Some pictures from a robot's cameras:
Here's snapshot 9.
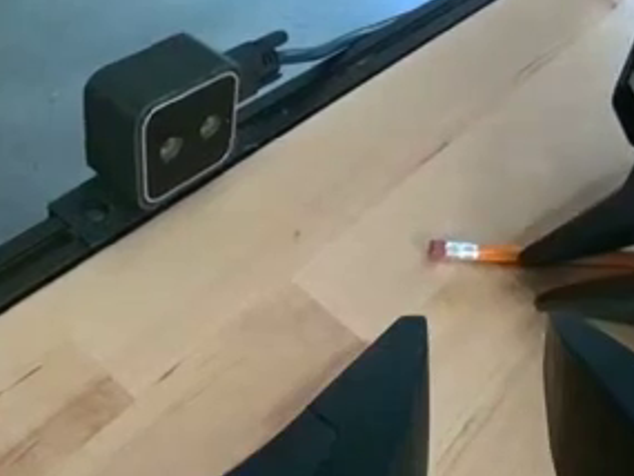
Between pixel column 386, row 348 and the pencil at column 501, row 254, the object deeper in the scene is the pencil at column 501, row 254.
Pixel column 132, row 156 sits 24.4 centimetres from the camera.
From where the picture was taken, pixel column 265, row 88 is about 30.5 centimetres away.
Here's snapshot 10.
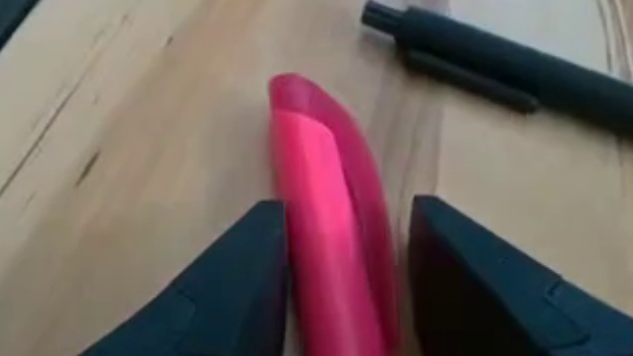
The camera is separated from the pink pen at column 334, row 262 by 9.9 centimetres.
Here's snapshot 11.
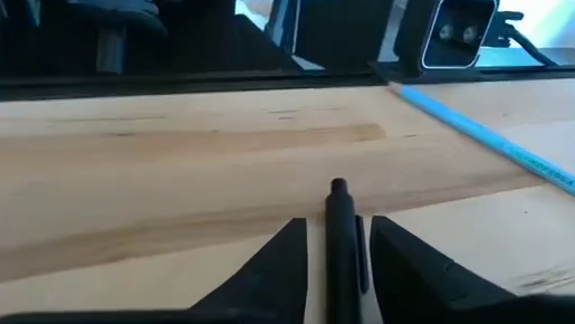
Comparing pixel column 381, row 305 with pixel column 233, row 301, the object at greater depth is pixel column 381, row 305.
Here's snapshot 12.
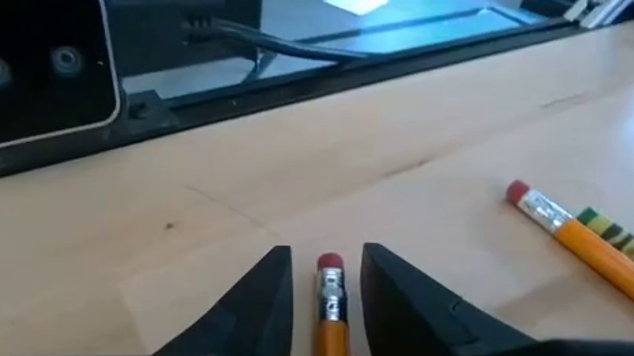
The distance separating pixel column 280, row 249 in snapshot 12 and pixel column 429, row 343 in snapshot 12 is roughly 4.4 centimetres.
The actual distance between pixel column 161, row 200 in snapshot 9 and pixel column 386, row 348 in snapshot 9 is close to 18.7 centimetres.
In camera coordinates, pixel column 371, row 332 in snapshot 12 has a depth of 9.3 centimetres.
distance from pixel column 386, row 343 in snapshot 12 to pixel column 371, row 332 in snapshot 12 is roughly 0.9 centimetres
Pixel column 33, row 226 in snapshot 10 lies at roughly 10.7 centimetres from the camera.
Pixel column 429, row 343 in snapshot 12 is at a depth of 6.5 centimetres.
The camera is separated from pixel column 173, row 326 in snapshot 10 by 6.6 centimetres.
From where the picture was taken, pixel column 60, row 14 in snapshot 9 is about 149.2 centimetres away.
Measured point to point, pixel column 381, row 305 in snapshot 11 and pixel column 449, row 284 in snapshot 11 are 3.2 centimetres apart.
